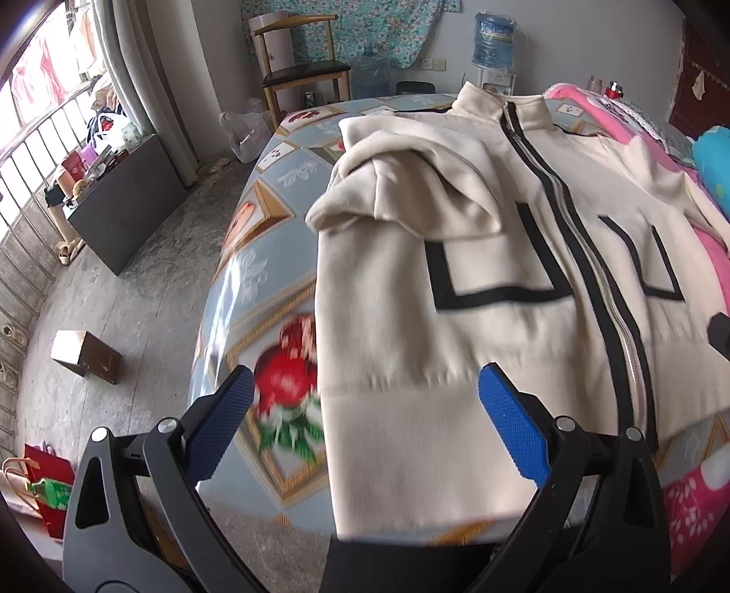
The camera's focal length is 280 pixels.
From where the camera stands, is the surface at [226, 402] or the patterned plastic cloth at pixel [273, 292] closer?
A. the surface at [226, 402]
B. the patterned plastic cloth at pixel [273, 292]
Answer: A
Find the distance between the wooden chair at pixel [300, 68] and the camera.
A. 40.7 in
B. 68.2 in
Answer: A
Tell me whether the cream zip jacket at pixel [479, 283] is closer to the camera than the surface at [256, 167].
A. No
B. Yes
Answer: B
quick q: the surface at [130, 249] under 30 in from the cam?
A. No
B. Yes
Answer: A
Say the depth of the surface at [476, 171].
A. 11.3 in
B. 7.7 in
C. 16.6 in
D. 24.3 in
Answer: B
